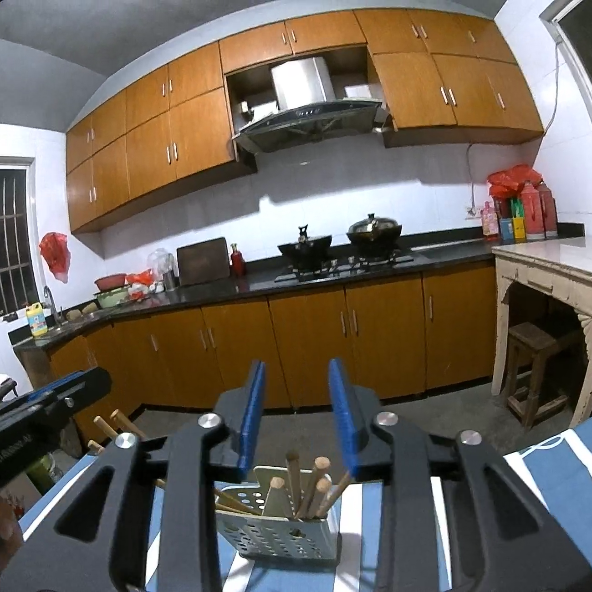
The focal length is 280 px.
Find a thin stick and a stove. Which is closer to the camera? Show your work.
Thin stick: pixel (117, 416), depth ≈ 17.5 cm
Stove: pixel (350, 266), depth ≈ 145.5 cm
Compare the depths: 17.5 < 145.5
Closer to the camera: thin stick
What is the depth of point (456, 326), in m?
1.269
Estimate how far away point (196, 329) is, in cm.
149.2
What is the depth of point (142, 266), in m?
2.114
